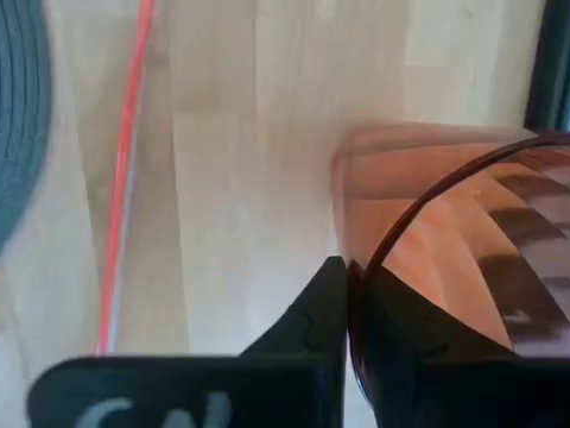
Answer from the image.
Question: Give me the range from the camera to pixel (285,279). Answer in a sentence.
Answer: Pixel (285,279) appears at a camera distance of 28.0 cm.

Question: If I drew a straight line from pixel (200,243) to pixel (267,131), how long would it be? Answer in a sentence.
Answer: distance from pixel (200,243) to pixel (267,131) is roughly 8.6 cm

Question: Say the depth of pixel (418,70). Answer in a sentence.
Answer: Pixel (418,70) has a depth from the camera of 27.0 cm.

Question: Compute the depth of pixel (57,220) in camera coordinates. Answer in a sentence.
Answer: The depth of pixel (57,220) is 23.4 cm.

Question: In three-dimensional space, how far apart are pixel (285,279) and pixel (274,192)? Answer in a sentence.
Answer: The actual distance between pixel (285,279) and pixel (274,192) is close to 6.5 cm.

Question: Estimate depth: pixel (200,243). Answer in a sentence.
Answer: The depth at pixel (200,243) is 25.9 cm.

